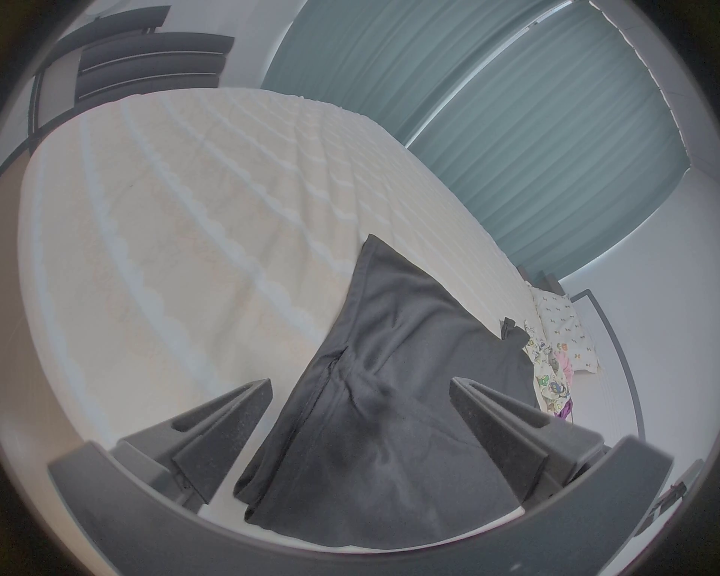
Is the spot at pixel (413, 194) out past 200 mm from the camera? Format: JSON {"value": true}
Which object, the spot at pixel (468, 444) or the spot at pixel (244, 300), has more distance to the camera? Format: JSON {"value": "spot at pixel (468, 444)"}
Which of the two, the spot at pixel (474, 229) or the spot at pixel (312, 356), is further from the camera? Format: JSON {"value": "spot at pixel (474, 229)"}
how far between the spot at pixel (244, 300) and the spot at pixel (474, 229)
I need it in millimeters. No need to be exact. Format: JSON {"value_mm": 1004}
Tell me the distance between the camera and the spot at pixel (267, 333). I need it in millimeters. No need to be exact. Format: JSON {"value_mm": 133}
